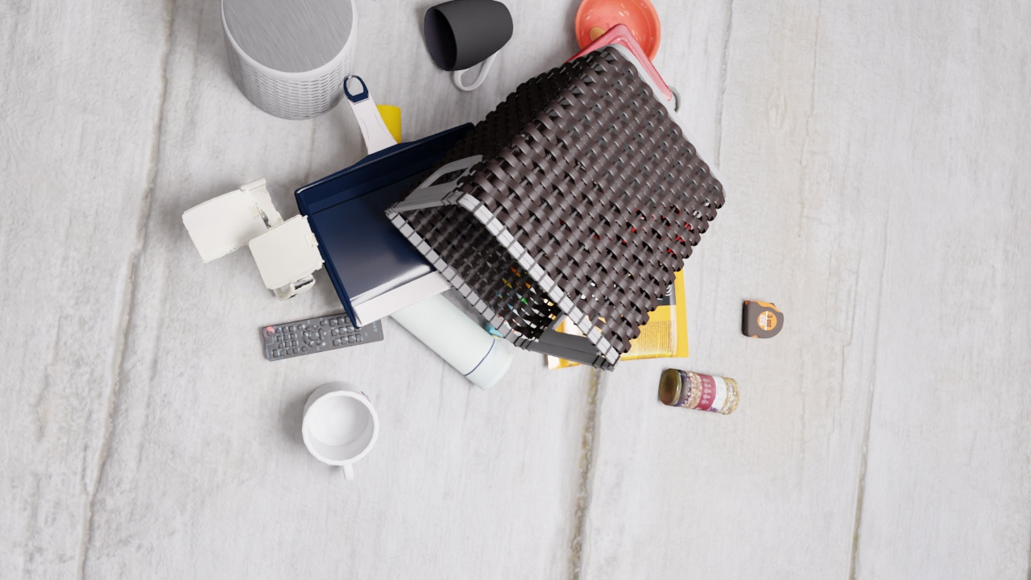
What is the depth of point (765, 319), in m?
1.115
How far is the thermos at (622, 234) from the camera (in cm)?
104.1
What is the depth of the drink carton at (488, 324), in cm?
102.5
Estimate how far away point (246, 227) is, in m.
0.801
